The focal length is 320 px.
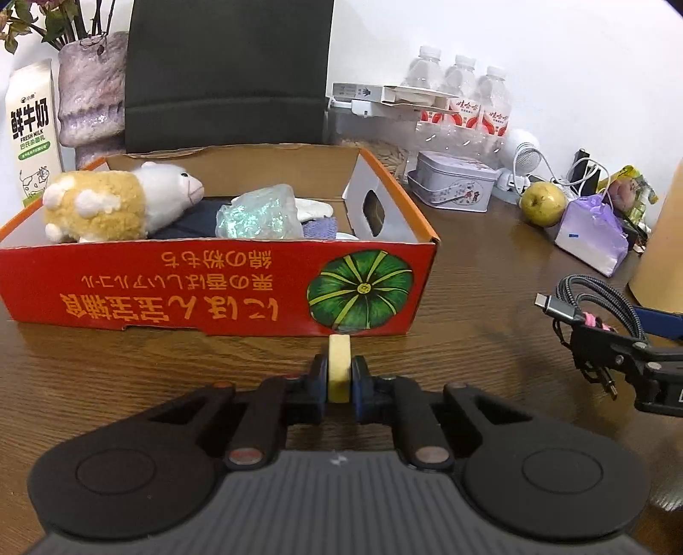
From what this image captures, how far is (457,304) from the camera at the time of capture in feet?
0.79

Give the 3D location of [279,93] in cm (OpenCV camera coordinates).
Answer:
(-6.9, -21.7, 31.2)

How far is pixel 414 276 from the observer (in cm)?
17.4

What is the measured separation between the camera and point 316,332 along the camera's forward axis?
192 millimetres

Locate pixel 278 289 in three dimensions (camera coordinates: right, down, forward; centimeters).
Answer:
(-3.3, 0.3, 16.8)

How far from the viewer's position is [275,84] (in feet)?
1.00

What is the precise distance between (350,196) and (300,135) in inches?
3.74

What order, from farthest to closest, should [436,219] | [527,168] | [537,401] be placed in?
1. [527,168]
2. [436,219]
3. [537,401]

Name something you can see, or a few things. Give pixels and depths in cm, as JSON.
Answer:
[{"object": "small pale yellow eraser", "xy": [338, 367], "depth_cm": 13.0}, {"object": "red cardboard box", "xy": [214, 286], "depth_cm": 16.2}, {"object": "plush sheep", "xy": [120, 205], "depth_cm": 16.2}]

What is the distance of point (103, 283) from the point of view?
15.0 centimetres

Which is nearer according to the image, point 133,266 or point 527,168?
point 133,266

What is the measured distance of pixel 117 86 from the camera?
0.878 feet

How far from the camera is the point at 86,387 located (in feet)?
0.45

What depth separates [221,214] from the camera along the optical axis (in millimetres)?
212

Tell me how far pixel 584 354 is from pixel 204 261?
215mm

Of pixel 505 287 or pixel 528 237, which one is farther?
pixel 528 237

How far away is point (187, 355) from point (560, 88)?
0.72 metres

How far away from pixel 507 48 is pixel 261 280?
568mm
